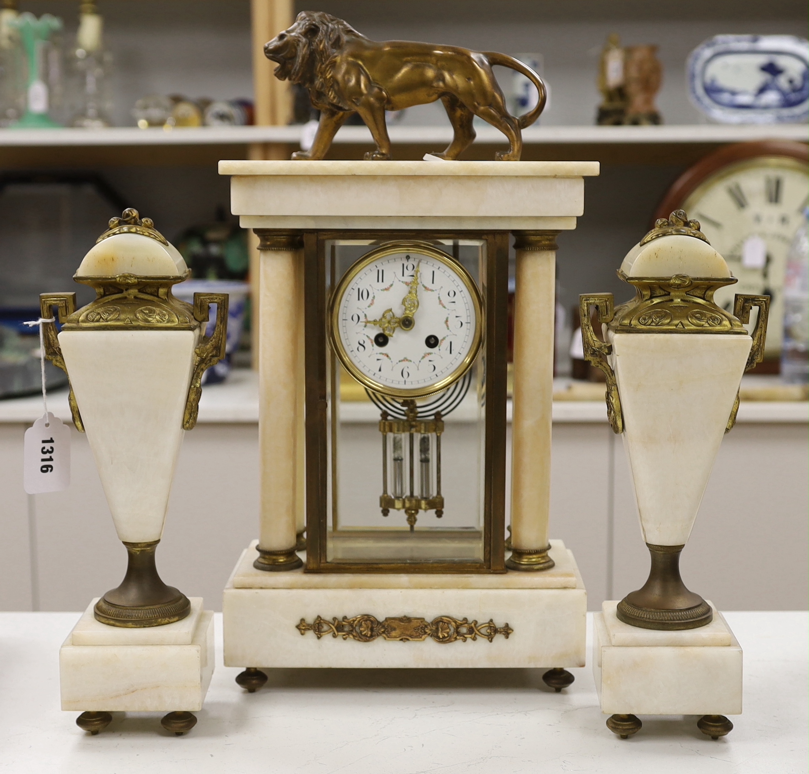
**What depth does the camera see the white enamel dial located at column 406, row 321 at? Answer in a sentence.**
The estimated depth of the white enamel dial located at column 406, row 321 from the camera is 41.2 in.

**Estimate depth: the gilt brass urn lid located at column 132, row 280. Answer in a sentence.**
The photo places the gilt brass urn lid located at column 132, row 280 at a depth of 38.0 in.

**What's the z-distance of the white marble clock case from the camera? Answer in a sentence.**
In camera coordinates, the white marble clock case has a depth of 40.5 in.

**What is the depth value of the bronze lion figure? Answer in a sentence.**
The bronze lion figure lies at roughly 41.2 in from the camera.

